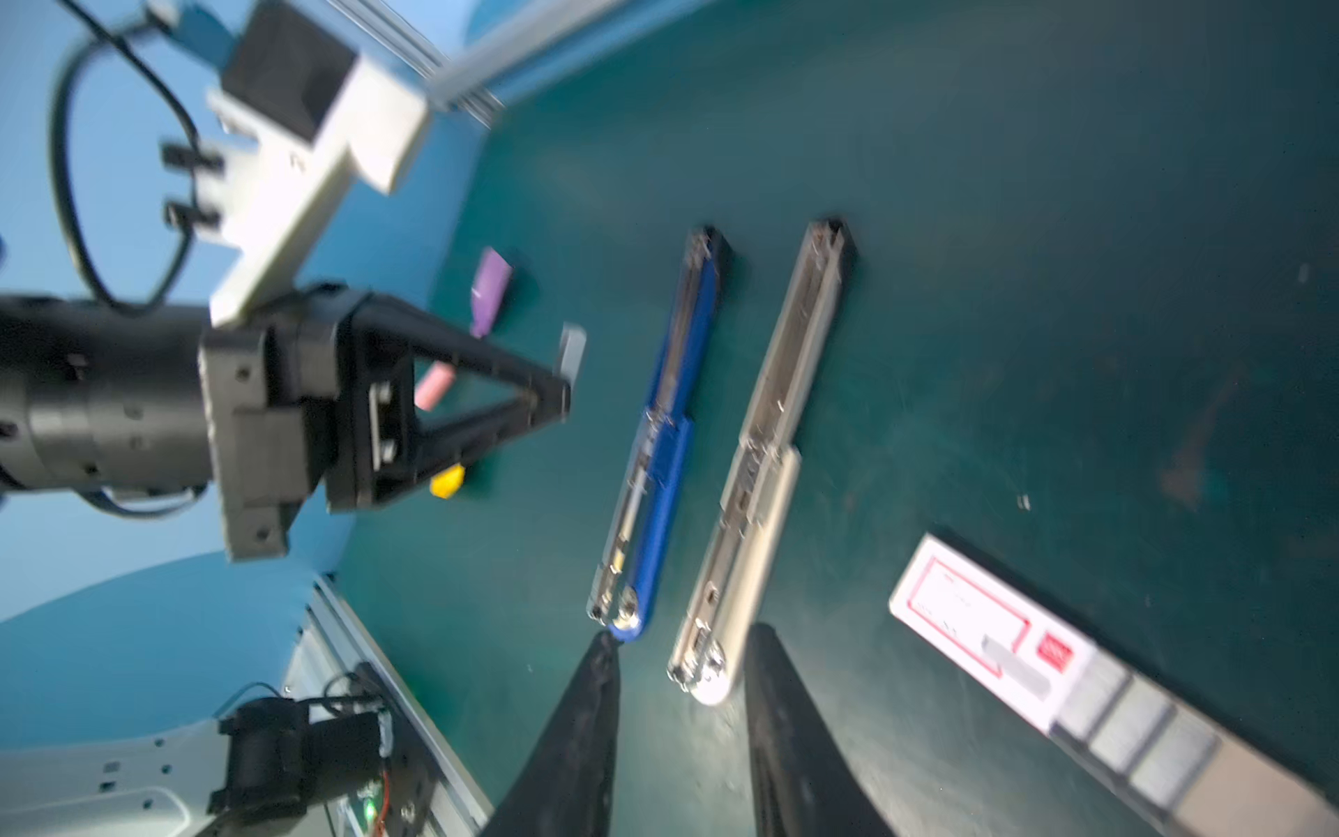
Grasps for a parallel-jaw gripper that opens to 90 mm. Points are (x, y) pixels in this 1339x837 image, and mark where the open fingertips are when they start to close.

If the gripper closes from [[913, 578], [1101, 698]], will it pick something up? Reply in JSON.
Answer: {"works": false, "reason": "finger_hits_object"}

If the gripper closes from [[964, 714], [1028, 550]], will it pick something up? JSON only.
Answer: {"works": true}

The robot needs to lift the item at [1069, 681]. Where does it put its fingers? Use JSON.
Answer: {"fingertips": [[980, 709], [1060, 584]]}

